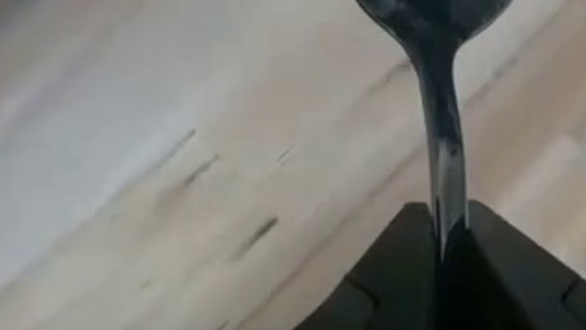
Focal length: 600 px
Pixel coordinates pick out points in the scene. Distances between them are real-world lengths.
**Say how far the point at (555, 112) is from the point at (203, 12).**
Looks like 0.13m.

**I'm wondering how far the point at (80, 247) is from the point at (229, 215).**
Straight line: 0.04m.

**How far off is the point at (86, 155) from whoever took this picture?**
About 0.18m from the camera.

**Give me the range from the camera to the point at (326, 56).**
Estimated at 0.20m.

